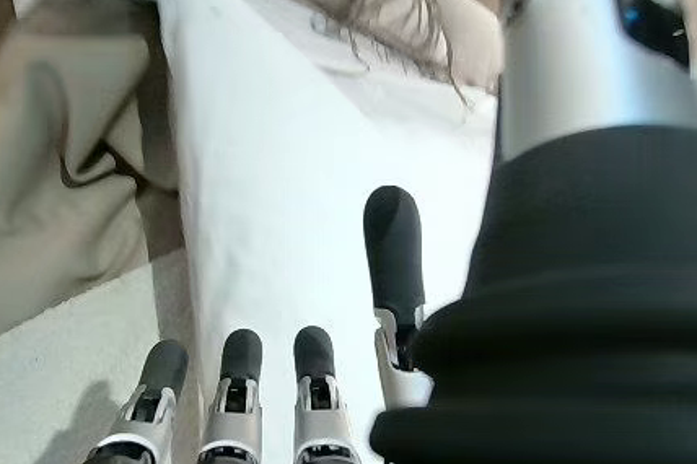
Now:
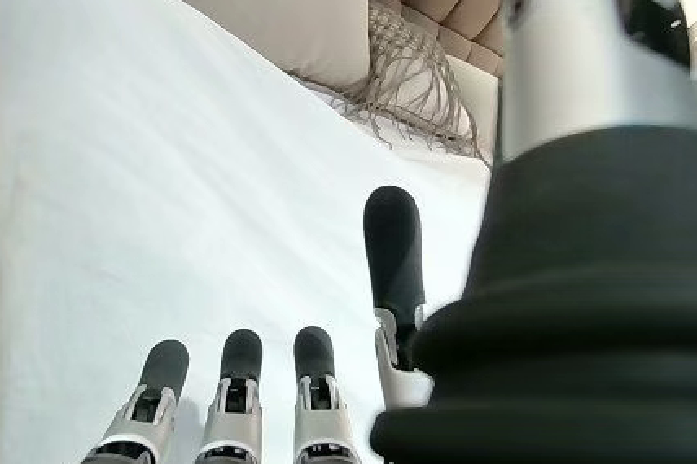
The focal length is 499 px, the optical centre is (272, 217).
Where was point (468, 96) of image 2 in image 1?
[447, 20]
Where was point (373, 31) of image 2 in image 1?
out of view
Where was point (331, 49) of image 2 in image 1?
out of view
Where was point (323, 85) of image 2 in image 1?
out of view
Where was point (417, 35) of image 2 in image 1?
out of view
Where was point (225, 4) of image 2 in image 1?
out of view
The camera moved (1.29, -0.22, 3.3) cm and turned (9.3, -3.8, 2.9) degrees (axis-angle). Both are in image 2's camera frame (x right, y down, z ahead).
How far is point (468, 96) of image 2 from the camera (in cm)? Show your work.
Match in image 1: (447, 20)
Lens distortion: small
With the camera's turn undone = (447, 20) rotated by (-9.3, 3.8, -2.9) degrees = (467, 96)
Shift in x = 467 - 468 = -1 px, too small to triangulate
Depth by eye ~ 131.1 cm
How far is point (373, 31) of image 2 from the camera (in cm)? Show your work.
Match in image 1: out of view, so can't triangulate
Depth by eye ~ 120.1 cm
